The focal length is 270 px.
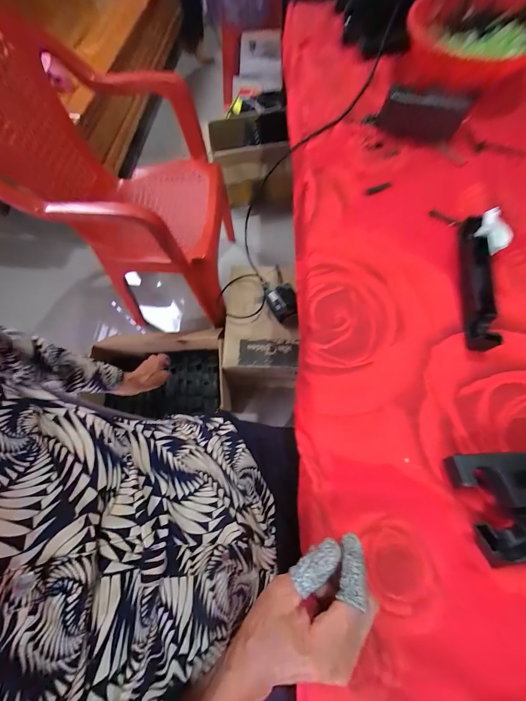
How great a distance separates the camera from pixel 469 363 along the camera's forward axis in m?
0.336

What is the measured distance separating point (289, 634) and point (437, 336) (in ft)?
1.154

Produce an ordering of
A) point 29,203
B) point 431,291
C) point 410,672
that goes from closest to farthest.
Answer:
1. point 410,672
2. point 431,291
3. point 29,203

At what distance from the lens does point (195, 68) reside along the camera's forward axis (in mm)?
1920

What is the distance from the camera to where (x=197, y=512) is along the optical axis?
274 millimetres

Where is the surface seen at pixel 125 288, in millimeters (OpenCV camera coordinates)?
(-400, -181, 775)

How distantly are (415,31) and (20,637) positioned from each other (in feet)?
3.415

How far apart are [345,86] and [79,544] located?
0.935 meters

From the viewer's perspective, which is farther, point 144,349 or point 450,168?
point 144,349

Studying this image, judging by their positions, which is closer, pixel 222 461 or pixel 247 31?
pixel 222 461

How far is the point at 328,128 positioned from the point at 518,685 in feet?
2.577

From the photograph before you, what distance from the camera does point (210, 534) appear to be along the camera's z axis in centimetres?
26.8

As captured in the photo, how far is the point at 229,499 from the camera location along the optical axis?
0.993 feet

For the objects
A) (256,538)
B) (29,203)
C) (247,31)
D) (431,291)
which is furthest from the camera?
(247,31)

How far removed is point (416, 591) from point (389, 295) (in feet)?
1.105

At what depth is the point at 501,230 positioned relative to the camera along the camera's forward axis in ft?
1.212

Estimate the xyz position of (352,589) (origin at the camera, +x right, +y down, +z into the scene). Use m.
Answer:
(0.068, 0.182, 0.203)

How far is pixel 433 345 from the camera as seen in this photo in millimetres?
352

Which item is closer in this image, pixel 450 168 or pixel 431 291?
pixel 431 291

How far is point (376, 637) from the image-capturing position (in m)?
0.237

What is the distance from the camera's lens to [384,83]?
2.008 ft

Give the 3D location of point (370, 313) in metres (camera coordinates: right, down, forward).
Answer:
(0.150, -0.051, 0.372)

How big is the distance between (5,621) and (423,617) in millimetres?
314
